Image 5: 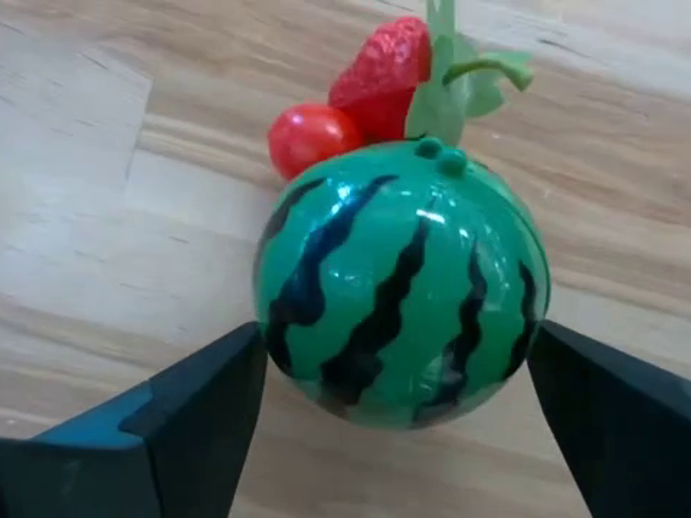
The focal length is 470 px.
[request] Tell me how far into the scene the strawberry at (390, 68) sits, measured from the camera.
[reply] 11.0 cm
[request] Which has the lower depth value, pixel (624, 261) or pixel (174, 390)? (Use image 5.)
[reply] Pixel (174, 390)
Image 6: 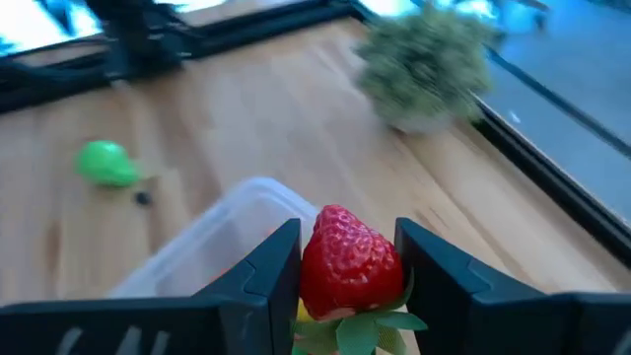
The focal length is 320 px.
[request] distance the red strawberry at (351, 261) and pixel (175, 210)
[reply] 31.5 cm
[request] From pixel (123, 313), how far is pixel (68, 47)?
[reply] 70.9 cm
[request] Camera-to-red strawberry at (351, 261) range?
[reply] 8.8 cm
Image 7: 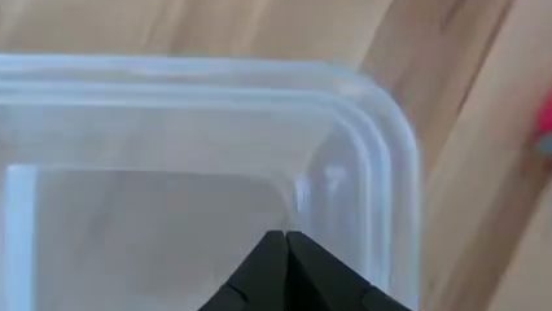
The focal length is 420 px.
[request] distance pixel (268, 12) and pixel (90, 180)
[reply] 9.8 cm
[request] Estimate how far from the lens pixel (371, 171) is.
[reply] 16.5 cm
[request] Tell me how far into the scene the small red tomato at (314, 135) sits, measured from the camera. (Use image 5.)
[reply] 11.8 cm
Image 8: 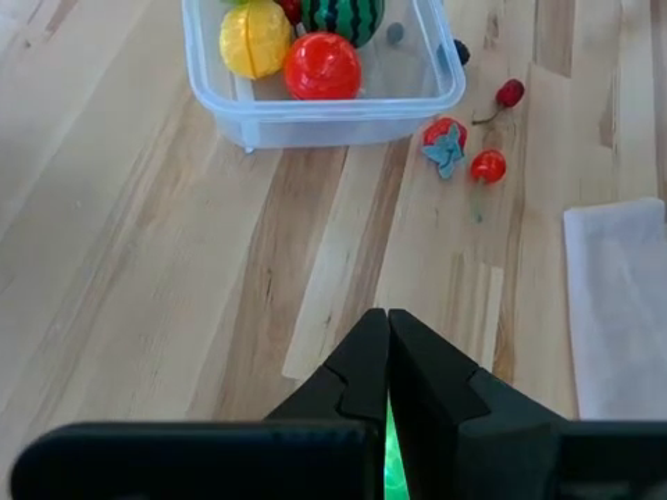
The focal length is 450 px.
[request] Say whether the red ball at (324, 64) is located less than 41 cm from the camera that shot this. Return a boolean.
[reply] True
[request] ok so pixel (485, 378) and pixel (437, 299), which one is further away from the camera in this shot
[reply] Pixel (437, 299)
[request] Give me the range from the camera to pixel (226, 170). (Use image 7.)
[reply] 16.4 cm
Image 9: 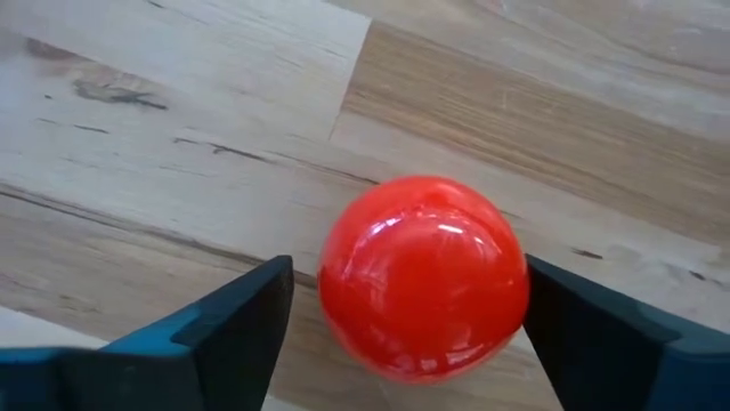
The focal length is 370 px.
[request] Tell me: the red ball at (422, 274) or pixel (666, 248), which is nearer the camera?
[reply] The red ball at (422, 274)
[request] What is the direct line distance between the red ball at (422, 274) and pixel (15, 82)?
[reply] 14.9 cm
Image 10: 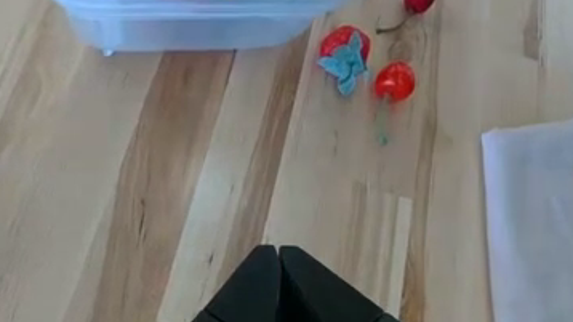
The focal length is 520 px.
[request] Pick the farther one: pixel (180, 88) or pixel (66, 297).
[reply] Pixel (180, 88)
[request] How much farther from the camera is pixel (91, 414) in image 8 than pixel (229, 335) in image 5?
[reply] 14.4 cm
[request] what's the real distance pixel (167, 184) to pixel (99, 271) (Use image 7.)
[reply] 4.4 cm
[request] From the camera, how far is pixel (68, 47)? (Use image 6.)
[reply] 55.3 cm
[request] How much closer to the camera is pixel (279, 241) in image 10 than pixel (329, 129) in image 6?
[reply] 13.0 cm
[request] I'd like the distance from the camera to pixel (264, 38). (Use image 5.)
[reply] 13.9 cm
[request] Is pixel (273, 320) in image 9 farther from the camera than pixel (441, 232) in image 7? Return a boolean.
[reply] False
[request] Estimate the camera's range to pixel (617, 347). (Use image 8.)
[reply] 30.4 cm
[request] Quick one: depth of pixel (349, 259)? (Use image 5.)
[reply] 8.3 cm
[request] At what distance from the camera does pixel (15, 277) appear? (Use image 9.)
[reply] 12.6 cm
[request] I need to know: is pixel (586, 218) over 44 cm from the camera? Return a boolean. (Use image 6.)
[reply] False
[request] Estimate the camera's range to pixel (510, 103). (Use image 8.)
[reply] 36.2 cm
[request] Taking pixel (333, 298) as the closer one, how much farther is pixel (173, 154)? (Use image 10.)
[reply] 21.1 cm
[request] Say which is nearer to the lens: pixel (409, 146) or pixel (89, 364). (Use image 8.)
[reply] Pixel (89, 364)
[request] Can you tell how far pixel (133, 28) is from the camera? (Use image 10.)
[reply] 27.3 cm
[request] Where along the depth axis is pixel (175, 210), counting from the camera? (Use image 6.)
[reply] 35.3 cm
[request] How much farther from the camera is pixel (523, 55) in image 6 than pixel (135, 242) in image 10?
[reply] 183.7 cm
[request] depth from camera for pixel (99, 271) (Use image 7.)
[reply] 16.1 cm
